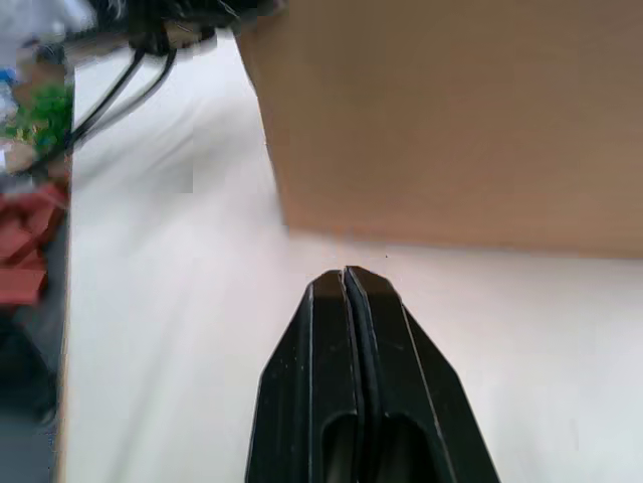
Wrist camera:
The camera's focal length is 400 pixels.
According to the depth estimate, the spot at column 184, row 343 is 185 millimeters from the camera.
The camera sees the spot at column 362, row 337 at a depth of 66 millimeters.
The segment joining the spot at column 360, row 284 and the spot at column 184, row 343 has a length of 134 millimeters.
